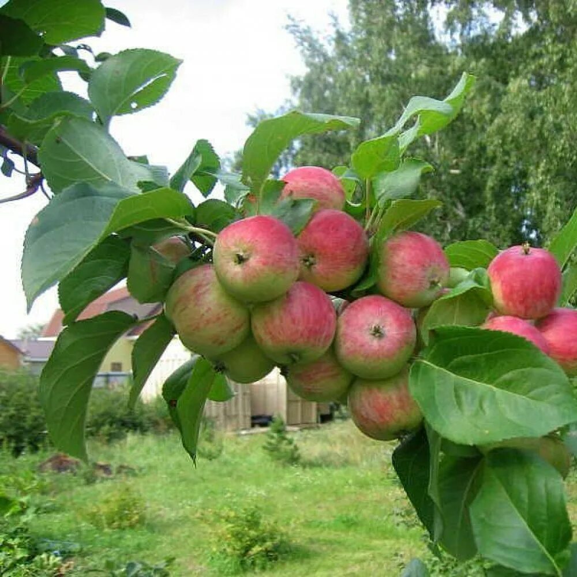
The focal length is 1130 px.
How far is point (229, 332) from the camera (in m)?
0.657
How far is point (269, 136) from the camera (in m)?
0.656
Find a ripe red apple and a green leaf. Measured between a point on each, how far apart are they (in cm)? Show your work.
Ripe red apple: pixel (205, 313), depth ≈ 65.3 cm
Green leaf: pixel (86, 227), depth ≈ 64.0 cm
Offset across the image ≈ 8.3 cm
Depth offset = 65.3 − 64.0 = 1.3 cm
Total distance = √(offset across the image² + depth offset²) = √(8.3² + 1.3²) = 8.4 cm
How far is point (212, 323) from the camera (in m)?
0.654
